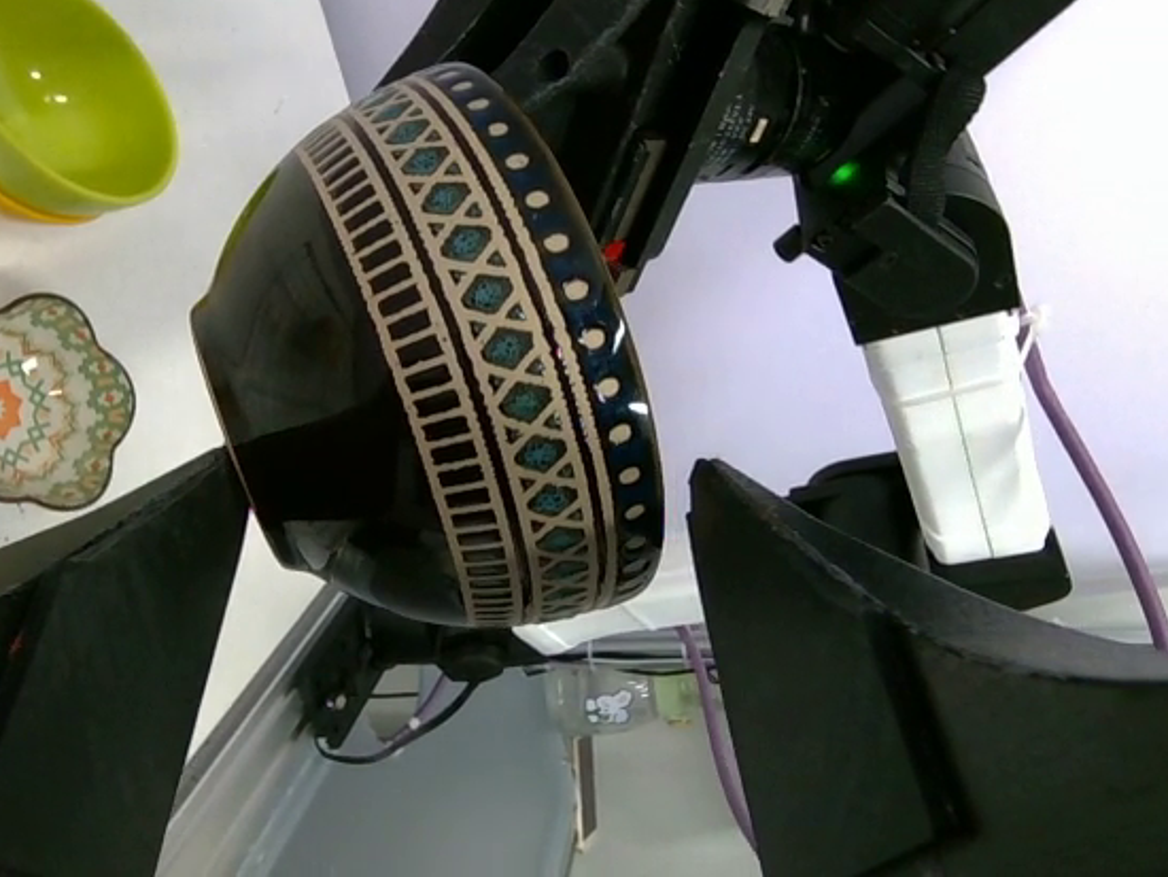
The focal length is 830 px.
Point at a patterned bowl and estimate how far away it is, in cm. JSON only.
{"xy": [28, 400], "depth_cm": 39.5}
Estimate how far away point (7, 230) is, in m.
0.406
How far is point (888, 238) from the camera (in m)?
0.264
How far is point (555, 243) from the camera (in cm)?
12.0
